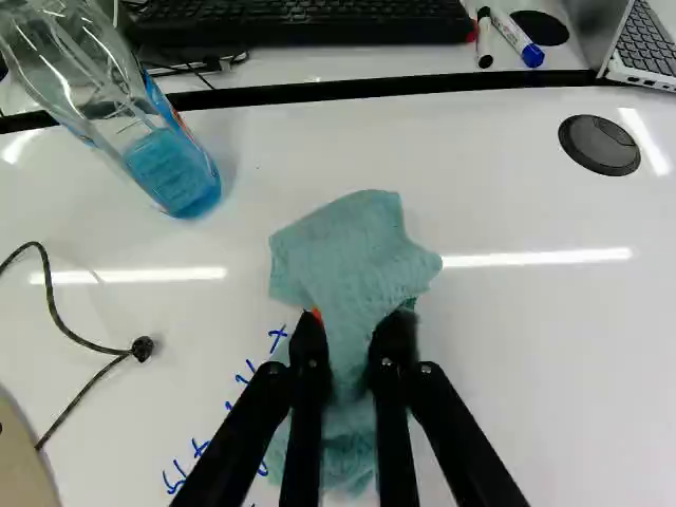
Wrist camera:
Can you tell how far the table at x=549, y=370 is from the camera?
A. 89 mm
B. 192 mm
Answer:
B
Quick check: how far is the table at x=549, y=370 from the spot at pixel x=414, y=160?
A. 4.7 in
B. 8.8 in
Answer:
B
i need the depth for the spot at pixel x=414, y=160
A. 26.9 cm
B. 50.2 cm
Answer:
A
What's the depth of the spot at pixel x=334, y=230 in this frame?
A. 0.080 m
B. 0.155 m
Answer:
B
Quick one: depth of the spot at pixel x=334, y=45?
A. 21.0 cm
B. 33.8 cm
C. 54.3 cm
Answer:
B
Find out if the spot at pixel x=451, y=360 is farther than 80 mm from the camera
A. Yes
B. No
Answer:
A
